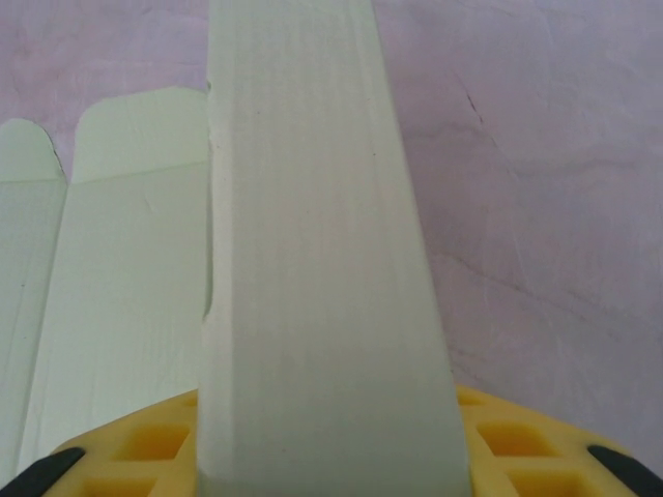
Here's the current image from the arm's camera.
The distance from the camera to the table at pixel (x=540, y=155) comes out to 0.166 m.
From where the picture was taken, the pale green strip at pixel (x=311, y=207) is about 0.069 m away.
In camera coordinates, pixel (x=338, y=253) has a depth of 0.066 m.
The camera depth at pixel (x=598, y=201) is 0.152 m.
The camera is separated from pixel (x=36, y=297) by 0.169 m.
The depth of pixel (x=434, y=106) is 0.191 m.
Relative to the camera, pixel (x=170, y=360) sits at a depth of 0.153 m.
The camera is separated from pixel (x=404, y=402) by 0.057 m.
